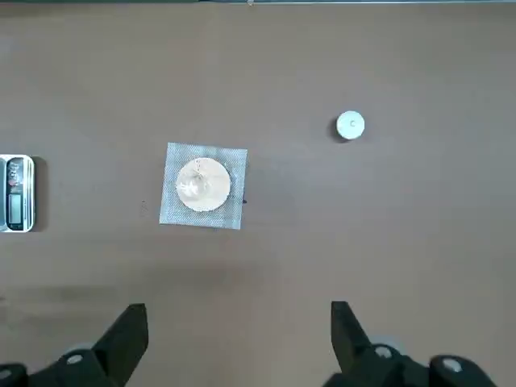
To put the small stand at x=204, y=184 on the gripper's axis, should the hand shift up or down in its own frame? In the gripper's frame, pointing straight at the small stand at x=204, y=184 requires the gripper to move up.
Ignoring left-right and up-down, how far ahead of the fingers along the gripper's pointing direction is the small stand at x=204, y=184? About 33.0 cm.
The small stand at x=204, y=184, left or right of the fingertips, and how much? For the small stand at x=204, y=184: 7.7 cm to the left.
